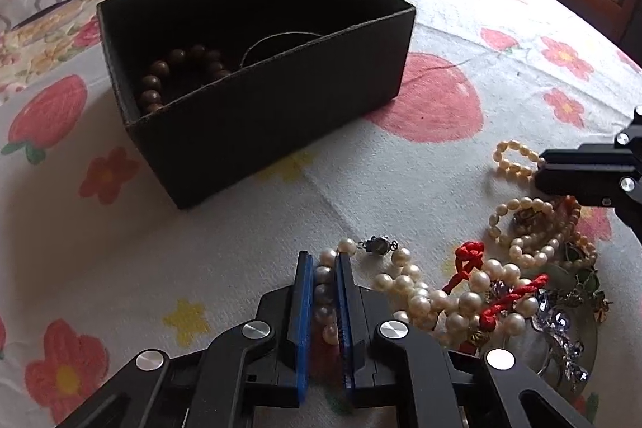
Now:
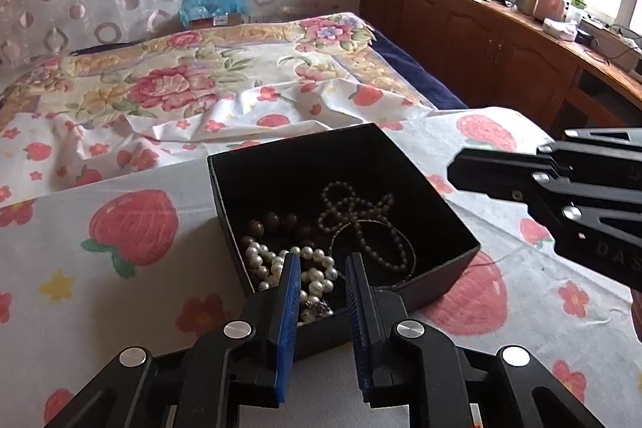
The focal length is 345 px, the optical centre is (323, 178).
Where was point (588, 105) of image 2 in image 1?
out of view
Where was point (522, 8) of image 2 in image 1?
out of view
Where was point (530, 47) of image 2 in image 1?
out of view
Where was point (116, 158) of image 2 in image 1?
hidden
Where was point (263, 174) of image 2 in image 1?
[160, 10]
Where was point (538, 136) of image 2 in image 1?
out of view
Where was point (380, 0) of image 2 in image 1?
out of view
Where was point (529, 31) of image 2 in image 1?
out of view
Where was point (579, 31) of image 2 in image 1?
out of view
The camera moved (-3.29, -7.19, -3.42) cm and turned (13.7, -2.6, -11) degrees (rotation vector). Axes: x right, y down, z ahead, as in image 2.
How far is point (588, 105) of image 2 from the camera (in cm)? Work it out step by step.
In image 1: out of view, so can't triangulate
Depth ≈ 97.9 cm
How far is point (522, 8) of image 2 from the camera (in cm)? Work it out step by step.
In image 1: out of view, so can't triangulate
Depth ≈ 138.2 cm
